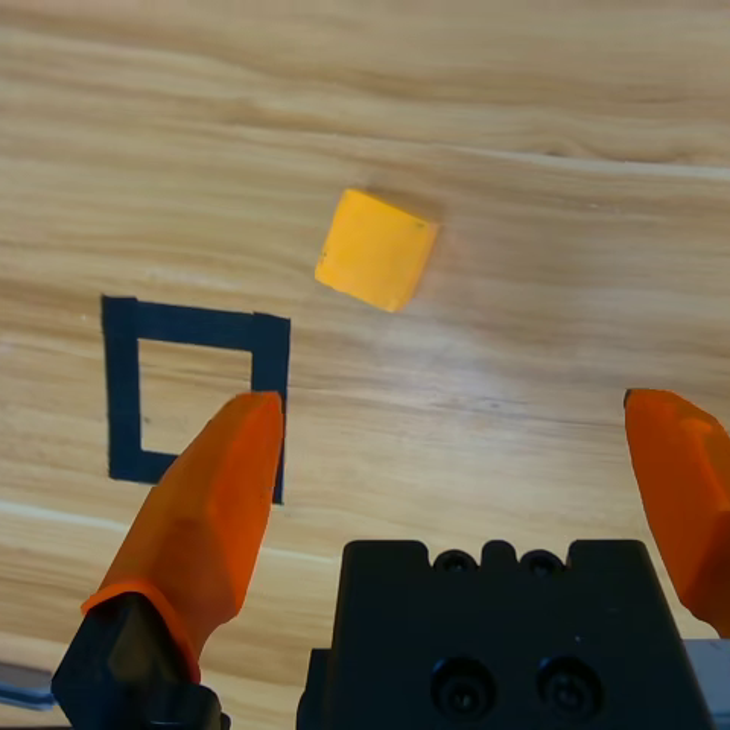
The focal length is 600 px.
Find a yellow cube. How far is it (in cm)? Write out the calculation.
Position in the image: (377, 247)
Edges: (355, 296), (394, 207)
Apparent size = sqrt((394 - 355)**2 + (296 - 207)**2) = 97 px
Real size ~ 3.9 cm
Depth = focal length * real size / apparent size = 600 * 3.9 / 97 = 24.1 cm
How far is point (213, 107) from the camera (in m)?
0.274
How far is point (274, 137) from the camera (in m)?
0.274
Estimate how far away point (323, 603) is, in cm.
33.4
